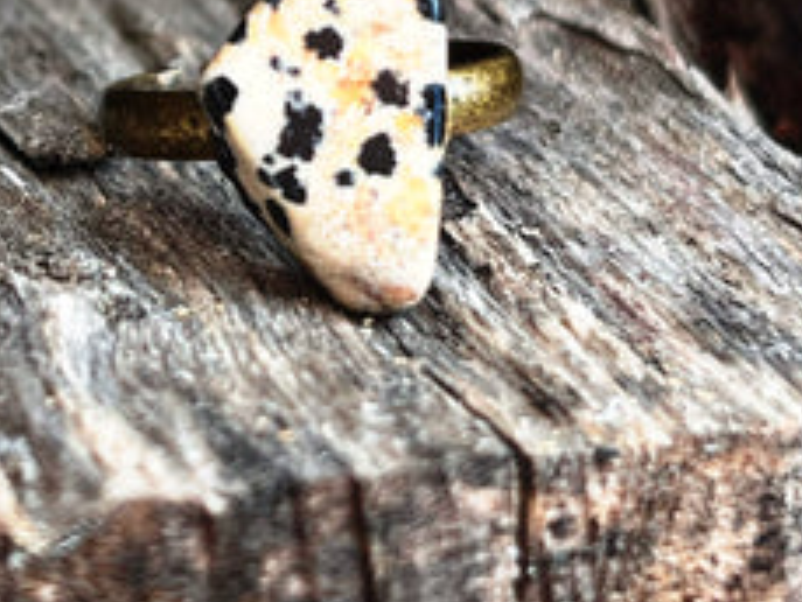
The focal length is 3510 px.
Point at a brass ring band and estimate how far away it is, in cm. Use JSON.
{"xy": [190, 131], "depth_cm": 17.3}
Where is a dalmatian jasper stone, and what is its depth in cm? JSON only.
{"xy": [344, 99], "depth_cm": 16.5}
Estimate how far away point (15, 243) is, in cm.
16.9
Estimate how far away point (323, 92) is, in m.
0.17
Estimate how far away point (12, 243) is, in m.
0.17
